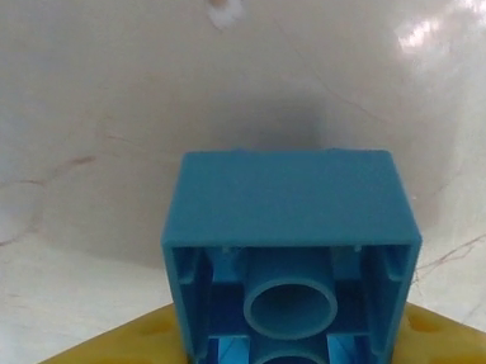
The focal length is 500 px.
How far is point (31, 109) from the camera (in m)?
0.084
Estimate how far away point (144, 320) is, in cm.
8.2
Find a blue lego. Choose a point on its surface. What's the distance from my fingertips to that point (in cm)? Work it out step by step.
Where the fingertips would meet: at (288, 333), depth: about 9.3 cm
Blue lego: at (270, 279), depth: about 6.7 cm
Ahead = object depth - fingertip depth = 6.7 - 9.3 = -2.6 cm
Right of the fingertips: about -0.3 cm
Down from the fingertips: about -1.7 cm
Distance = sqrt(ahead^2 + right^2 + down^2) = sqrt((-2.6)^2 + (-0.3)^2 + (-1.7)^2) = 3.1 cm
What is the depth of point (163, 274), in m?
0.105
